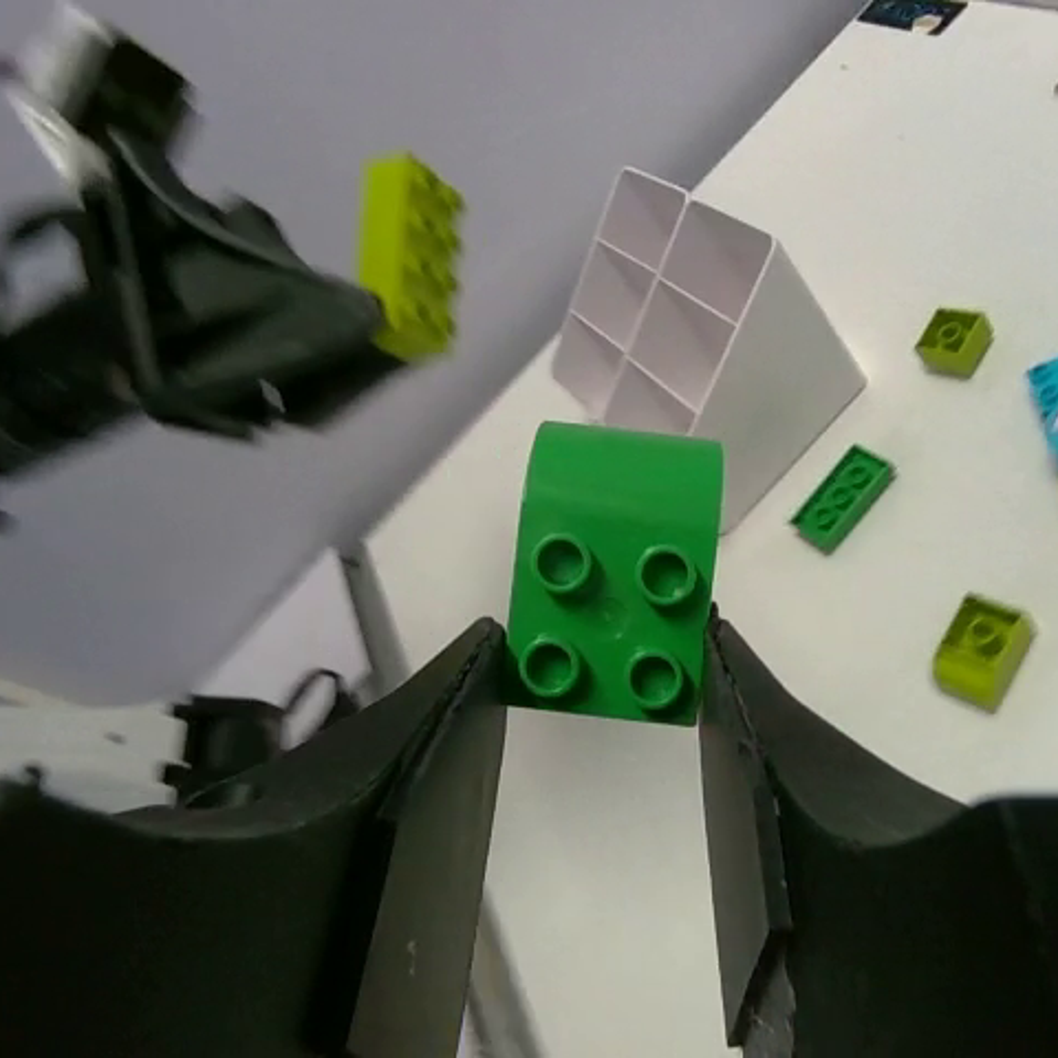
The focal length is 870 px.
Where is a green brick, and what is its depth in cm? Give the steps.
Pixel: (616, 569)
Edges: (598, 714), (629, 431)
Span in the image = sqrt((629 - 598)^2 + (714 - 431)^2) = 285 px
True span: about 4.6 cm
Depth = focal length * true span / span in the image = 870 * 4.6 / 285 = 14.0 cm
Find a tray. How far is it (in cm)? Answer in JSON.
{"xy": [686, 331], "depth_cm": 58.0}
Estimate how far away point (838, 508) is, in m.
0.519
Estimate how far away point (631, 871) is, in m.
0.497
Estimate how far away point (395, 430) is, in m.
0.839
